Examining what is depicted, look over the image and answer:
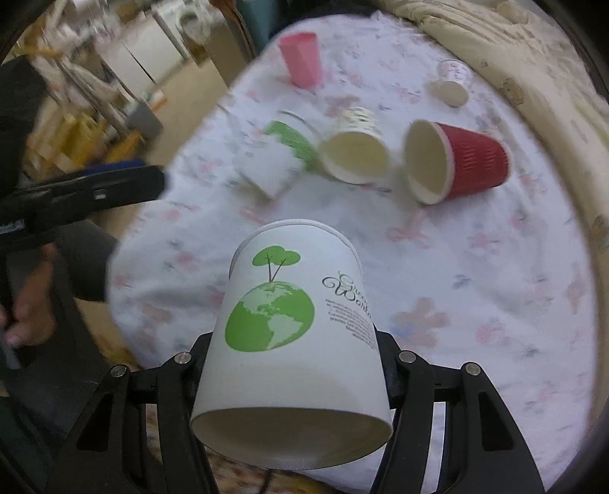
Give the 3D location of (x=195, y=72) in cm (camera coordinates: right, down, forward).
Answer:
(-90.3, -165.1, 151.6)

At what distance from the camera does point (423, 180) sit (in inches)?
8.58

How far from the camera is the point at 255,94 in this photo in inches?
12.94

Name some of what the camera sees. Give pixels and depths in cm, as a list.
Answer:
- flowered bed sheet [475, 266]: 19.0 cm
- white cup [293, 342]: 6.1 cm
- red cup [461, 163]: 15.9 cm

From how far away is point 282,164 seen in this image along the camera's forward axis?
22.0 cm

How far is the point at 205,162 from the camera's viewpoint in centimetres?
29.8

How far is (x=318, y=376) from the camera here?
5.3 centimetres

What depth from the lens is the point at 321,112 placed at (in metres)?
0.296

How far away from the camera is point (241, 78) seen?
0.350 meters

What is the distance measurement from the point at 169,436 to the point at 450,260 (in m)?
0.251

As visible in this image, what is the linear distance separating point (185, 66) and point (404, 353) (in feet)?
9.445

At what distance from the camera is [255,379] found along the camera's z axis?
0.172 ft

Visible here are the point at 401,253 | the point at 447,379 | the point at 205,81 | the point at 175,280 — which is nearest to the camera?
the point at 447,379

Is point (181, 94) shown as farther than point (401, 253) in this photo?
Yes

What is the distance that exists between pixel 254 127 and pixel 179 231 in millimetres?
183

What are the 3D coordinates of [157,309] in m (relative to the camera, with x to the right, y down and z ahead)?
(-0.161, 0.066, 0.234)

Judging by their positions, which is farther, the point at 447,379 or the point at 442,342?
the point at 442,342

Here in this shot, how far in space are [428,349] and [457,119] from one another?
332 mm
